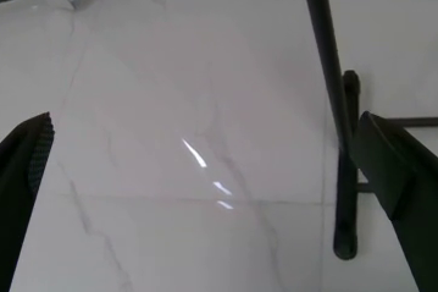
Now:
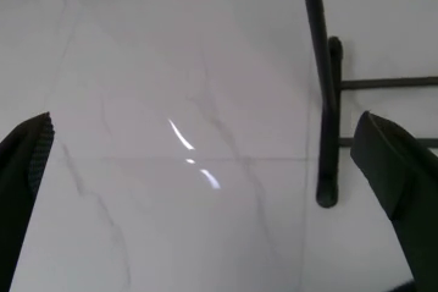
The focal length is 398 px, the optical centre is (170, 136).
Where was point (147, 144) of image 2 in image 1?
[155, 182]
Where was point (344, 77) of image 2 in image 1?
[362, 114]
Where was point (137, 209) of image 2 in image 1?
[145, 252]
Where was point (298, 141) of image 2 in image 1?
[313, 183]
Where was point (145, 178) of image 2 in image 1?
[153, 219]
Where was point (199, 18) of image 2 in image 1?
[208, 47]
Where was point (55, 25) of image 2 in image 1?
[63, 51]
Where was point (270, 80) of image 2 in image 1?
[283, 114]
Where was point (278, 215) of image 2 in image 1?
[293, 265]
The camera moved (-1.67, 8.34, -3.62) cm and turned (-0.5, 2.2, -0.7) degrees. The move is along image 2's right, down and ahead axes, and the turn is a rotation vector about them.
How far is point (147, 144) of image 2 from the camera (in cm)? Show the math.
Same point in image 1: (155, 182)
Lens distortion: small
Without the rotation = (155, 182) rotated by (0.5, -2.2, 0.7) degrees = (139, 178)
Shift in y = 178 - 144 = 34 px
Pixels from centre = 178 - 136 = 42 px
Depth = (focal length * move down - pixels from centre * move ahead) / shift = (398 * 8.34 - 42 * (-3.62)) / 34 = (3319.32 - (-152.04)) / 34 = 3471.36 / 34 = 102.1 cm
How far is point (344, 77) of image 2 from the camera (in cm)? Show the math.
Same point in image 1: (362, 114)
Lens distortion: small
Without the rotation = (362, 114) rotated by (0.5, -2.2, 0.7) degrees = (344, 113)
Shift in y = 113 - 77 = 36 px
Pixels from centre = 113 - 136 = -23 px
Depth = (focal length * move down - pixels from centre * move ahead) / shift = (398 * 8.34 - (-23) * (-3.62)) / 36 = (3319.32 - 83.26) / 36 = 3236.06 / 36 = 89.9 cm
